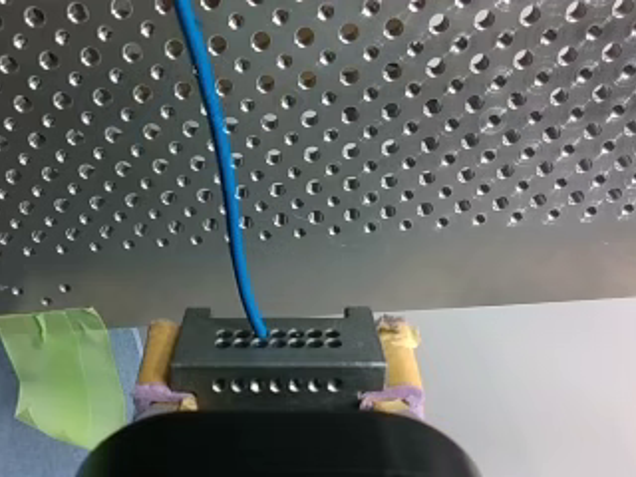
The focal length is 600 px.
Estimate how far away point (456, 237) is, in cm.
34.2
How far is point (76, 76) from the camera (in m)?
0.289
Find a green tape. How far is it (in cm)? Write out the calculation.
Pixel: (72, 402)
Opposite edges: (47, 313), (80, 446)
Span in pixels = √((80 − 47)² + (446 − 313)²) = 137 px
Actual span ≈ 9.4 cm
Depth = focal length × actual span ÷ span in pixels = 600 × 9.4 ÷ 137 = 41.2 cm
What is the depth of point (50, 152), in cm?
31.0
